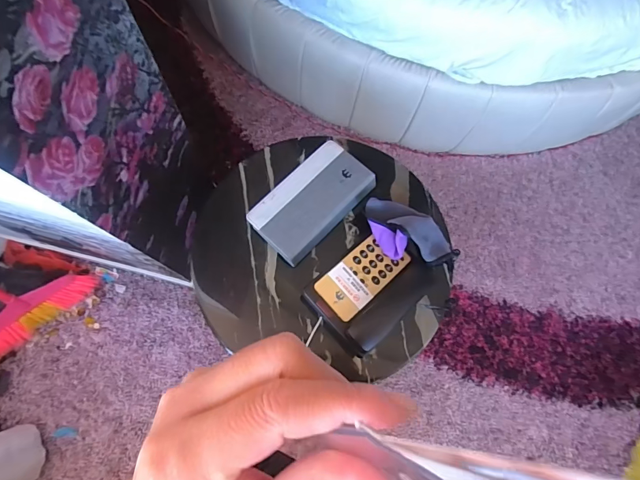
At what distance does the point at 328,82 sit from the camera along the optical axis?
1.179 m

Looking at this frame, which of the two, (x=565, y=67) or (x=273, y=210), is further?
(x=565, y=67)

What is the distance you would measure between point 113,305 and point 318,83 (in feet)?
3.034

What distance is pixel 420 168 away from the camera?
53.35 inches

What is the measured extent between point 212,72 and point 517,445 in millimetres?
1564

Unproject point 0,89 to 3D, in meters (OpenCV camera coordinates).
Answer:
(-0.299, -0.141, 0.359)

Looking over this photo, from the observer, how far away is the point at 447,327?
121.6cm

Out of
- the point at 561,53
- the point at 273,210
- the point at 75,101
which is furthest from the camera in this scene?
the point at 561,53

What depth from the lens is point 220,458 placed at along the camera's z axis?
111 millimetres

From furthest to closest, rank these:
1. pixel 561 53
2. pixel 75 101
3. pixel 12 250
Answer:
pixel 12 250 → pixel 561 53 → pixel 75 101

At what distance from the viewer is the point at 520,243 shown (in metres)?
1.292

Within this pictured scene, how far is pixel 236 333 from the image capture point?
67.4cm

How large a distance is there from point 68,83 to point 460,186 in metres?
1.198

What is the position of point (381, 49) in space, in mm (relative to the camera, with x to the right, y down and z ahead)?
(168, -520, 1046)

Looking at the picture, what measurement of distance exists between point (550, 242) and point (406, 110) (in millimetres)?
669

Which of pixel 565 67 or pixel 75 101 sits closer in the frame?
pixel 75 101

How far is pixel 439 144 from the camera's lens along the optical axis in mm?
1279

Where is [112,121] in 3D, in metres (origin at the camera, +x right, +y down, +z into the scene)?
(-0.295, -0.169, 0.546)

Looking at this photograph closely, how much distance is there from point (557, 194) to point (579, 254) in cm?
22.2

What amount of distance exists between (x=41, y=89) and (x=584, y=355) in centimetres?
147.2

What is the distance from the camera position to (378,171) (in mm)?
775

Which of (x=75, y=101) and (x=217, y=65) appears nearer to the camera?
(x=75, y=101)

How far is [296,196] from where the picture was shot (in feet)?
2.314
